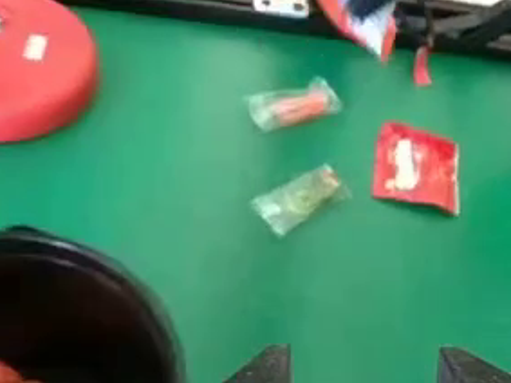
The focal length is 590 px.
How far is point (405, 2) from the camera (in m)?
0.59
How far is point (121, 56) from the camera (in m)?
0.49
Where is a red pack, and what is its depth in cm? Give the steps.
Pixel: (414, 165)
Edge pixels: (375, 157), (456, 175)
Size in the image = sqrt((456 - 375)^2 + (175 - 157)^2) = 83 px
Physical size: about 7.2 cm
Depth = focal length * physical size / size in the image = 590 * 7.2 / 83 = 51.2 cm
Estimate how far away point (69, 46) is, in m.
0.44
